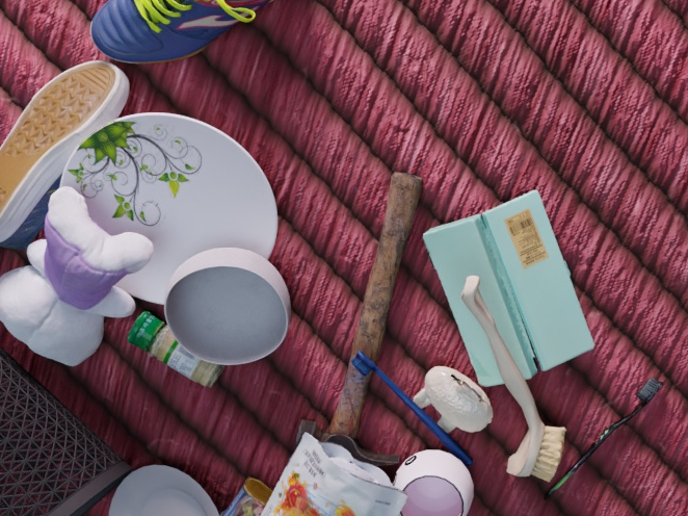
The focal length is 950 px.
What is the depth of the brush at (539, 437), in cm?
99.2
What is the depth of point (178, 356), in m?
1.051
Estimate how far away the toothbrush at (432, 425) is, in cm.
105.0
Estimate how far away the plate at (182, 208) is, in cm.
102.2
